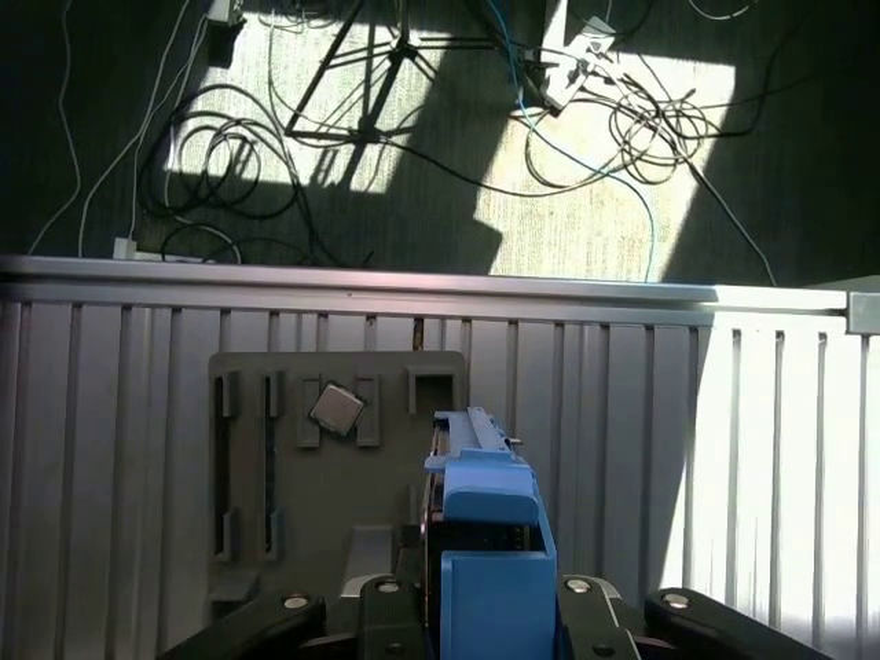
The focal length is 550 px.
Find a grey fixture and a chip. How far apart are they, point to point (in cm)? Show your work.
Grey fixture: pixel (246, 455), depth ≈ 43.6 cm
Chip: pixel (336, 410), depth ≈ 43.2 cm
Gap across the image ≈ 8.2 cm
Depth gap = 43.6 - 43.2 = 0.4 cm
Total distance = √(gap across the image² + depth gap²) = √(8.2² + 0.4²) = 8.2 cm
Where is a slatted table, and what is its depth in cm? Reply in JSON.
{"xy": [770, 455], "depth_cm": 47.8}
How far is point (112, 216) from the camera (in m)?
1.27
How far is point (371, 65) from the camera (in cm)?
131.1
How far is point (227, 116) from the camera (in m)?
1.29
